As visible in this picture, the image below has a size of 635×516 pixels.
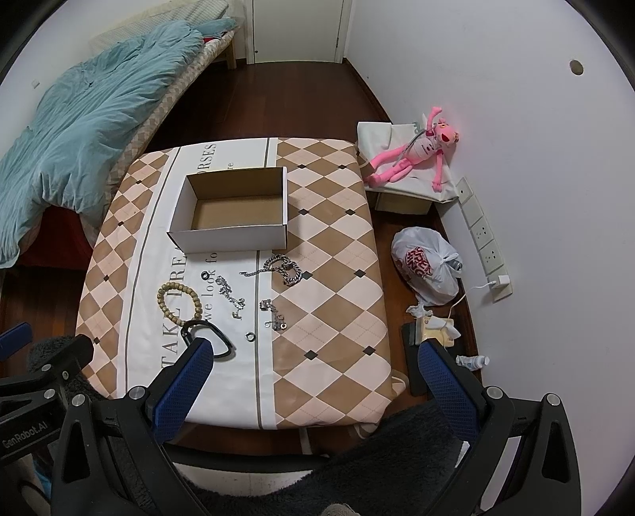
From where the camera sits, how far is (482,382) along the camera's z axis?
64.7cm

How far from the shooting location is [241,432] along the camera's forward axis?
62.2 cm

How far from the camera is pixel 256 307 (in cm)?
34.7

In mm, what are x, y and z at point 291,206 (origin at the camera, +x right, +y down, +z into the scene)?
(-42, -113, 425)

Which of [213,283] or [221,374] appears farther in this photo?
[213,283]

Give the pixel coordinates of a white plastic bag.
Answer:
(428,270)

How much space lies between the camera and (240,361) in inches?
12.34

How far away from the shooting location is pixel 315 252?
0.39 meters

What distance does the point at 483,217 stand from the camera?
0.65m

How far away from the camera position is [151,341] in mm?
306

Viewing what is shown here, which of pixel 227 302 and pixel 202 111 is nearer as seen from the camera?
pixel 227 302

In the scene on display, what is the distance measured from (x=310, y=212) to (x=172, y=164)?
1.159ft

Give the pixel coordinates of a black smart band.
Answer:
[210, 337]

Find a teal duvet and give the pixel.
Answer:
[79,127]

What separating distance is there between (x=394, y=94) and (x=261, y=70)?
1338mm

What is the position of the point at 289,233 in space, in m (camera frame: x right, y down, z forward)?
(-0.043, -0.060, 0.402)

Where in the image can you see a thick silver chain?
(283, 267)

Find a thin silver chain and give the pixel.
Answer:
(236, 303)

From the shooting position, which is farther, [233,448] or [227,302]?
[233,448]

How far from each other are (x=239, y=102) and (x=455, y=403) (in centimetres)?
181.9

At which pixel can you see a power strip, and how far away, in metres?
[484,237], 0.655 metres

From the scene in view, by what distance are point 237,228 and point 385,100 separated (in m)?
1.43

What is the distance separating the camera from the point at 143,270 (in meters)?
0.35
